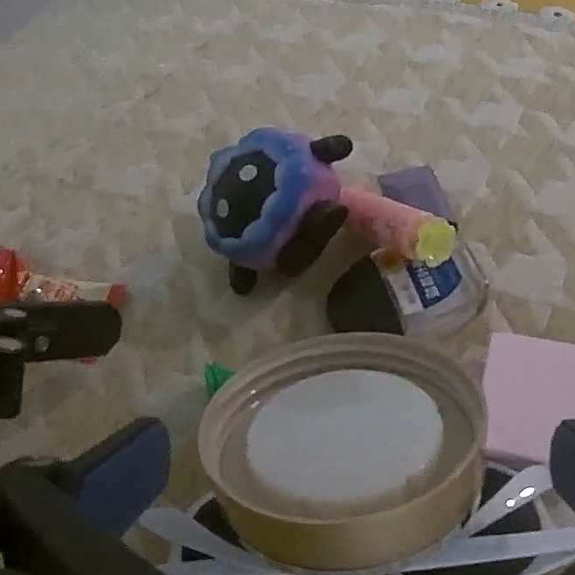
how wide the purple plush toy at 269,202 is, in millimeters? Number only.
52
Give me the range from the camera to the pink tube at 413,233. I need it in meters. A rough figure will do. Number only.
0.21
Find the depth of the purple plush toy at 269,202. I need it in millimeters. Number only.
208
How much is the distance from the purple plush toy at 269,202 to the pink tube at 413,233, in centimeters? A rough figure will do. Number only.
5
